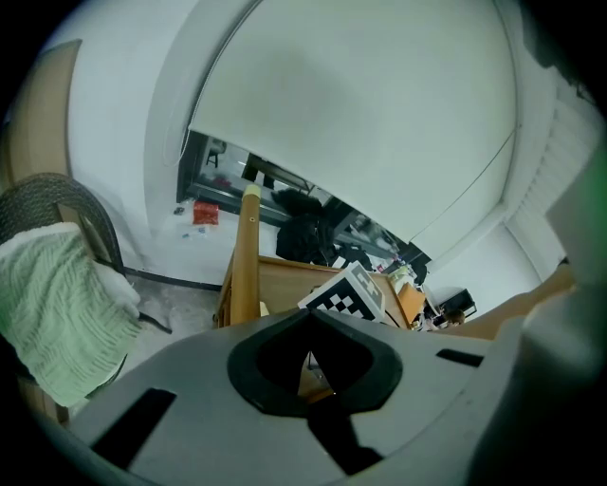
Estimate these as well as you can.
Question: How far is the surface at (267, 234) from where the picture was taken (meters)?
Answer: Approx. 0.761 m

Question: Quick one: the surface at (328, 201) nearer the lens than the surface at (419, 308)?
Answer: Yes

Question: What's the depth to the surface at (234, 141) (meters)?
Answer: Approx. 0.397 m

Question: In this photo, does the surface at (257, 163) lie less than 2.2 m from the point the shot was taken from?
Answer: Yes

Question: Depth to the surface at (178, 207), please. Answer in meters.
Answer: Approx. 0.514 m

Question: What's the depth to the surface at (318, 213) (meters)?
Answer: Approx. 0.999 m

